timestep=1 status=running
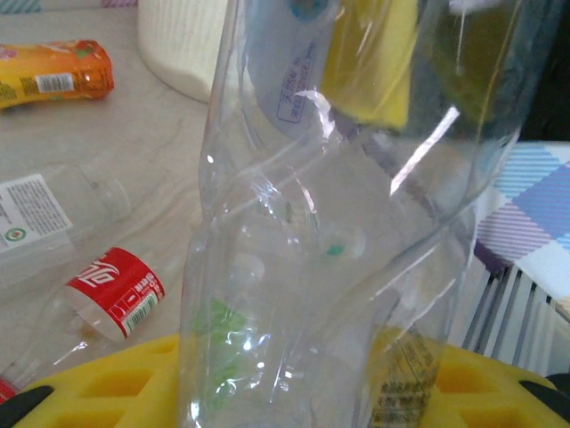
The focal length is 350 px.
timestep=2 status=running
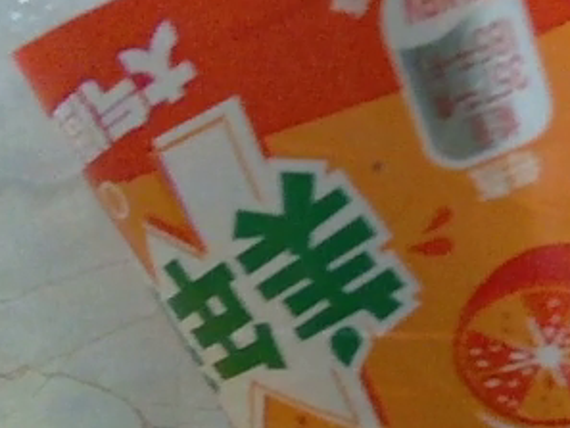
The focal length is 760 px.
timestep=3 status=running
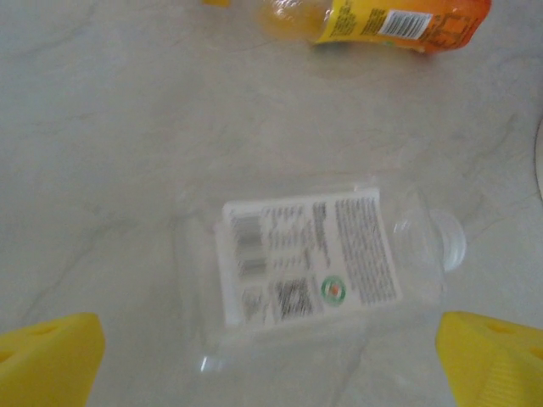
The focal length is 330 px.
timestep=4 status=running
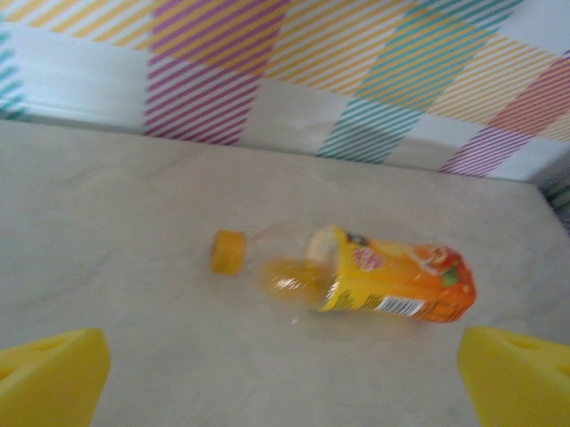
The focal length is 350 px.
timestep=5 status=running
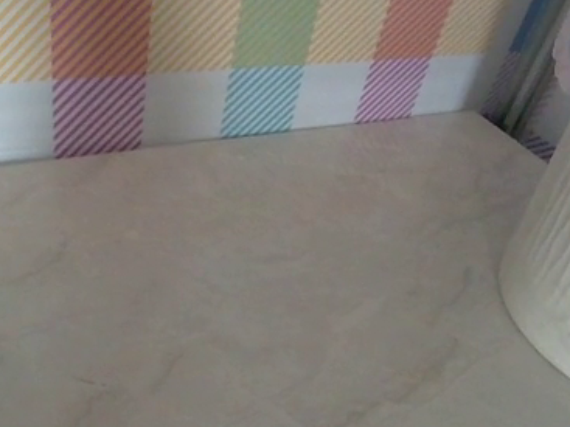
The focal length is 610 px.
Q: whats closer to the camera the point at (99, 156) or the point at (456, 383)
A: The point at (456, 383)
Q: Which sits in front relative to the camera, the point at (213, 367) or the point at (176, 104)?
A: The point at (213, 367)
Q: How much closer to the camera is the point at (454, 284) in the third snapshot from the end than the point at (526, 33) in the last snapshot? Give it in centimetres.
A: 56.5 cm
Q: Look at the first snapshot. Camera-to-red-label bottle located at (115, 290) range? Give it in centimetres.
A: 25.7 cm
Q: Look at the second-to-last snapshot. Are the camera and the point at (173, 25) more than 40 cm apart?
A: No
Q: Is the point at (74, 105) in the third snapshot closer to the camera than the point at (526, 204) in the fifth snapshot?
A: Yes
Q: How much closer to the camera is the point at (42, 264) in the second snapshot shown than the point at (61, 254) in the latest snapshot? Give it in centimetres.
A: 36.1 cm
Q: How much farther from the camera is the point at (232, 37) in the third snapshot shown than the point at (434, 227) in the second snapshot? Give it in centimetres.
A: 18.9 cm
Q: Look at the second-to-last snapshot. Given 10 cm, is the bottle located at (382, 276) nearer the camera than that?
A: No
